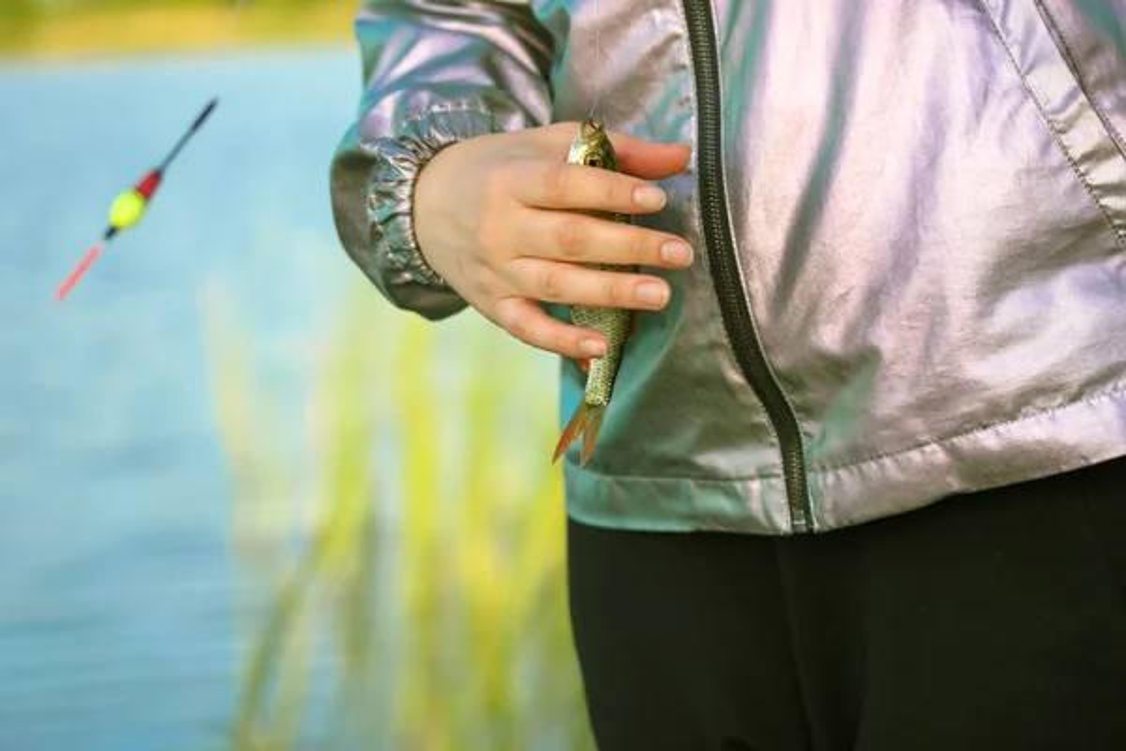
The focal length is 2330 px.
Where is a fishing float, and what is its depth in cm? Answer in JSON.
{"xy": [132, 203], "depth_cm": 99.3}
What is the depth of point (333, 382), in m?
1.299
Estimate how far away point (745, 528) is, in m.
0.647
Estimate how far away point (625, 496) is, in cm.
68.3
